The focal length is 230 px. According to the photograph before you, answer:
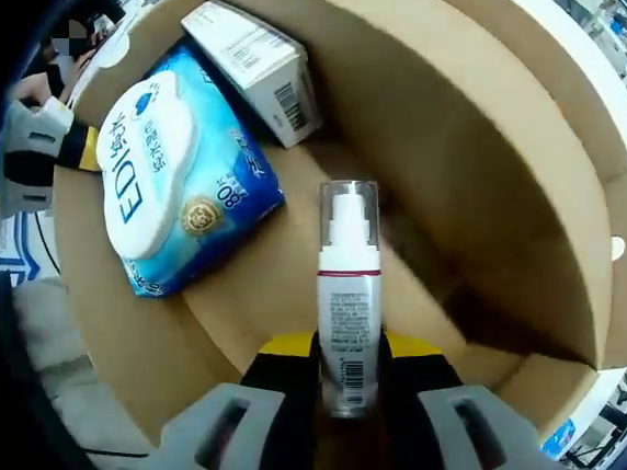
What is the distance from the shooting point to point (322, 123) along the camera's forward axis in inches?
4.78

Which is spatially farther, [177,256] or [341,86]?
[177,256]

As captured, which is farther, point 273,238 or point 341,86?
point 273,238

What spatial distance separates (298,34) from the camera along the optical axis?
0.061 metres

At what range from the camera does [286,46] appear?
0.064 metres

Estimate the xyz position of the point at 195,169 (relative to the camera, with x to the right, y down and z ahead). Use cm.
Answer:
(-4.8, -2.6, 8.1)

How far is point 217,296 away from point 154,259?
2.08 inches

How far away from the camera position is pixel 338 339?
0.094 m

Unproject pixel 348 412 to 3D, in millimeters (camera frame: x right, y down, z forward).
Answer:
(14, 89, 89)

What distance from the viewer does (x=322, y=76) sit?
7.6 cm

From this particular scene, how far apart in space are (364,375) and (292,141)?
12.6cm

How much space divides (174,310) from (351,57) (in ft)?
0.517

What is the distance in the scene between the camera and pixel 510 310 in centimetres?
6.9

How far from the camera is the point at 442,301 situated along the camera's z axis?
0.112m

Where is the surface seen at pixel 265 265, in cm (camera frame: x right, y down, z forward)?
(-2.7, 1.7, 12.8)

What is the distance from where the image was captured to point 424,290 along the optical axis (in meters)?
0.115

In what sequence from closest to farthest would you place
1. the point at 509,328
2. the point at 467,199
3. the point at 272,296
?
the point at 467,199 < the point at 509,328 < the point at 272,296

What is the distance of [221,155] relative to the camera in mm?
84

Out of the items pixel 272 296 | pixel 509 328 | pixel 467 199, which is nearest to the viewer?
pixel 467 199

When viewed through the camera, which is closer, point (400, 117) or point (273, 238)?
point (400, 117)

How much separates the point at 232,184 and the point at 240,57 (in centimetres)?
5.3

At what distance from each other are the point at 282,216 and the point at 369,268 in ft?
0.191

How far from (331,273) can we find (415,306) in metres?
0.057
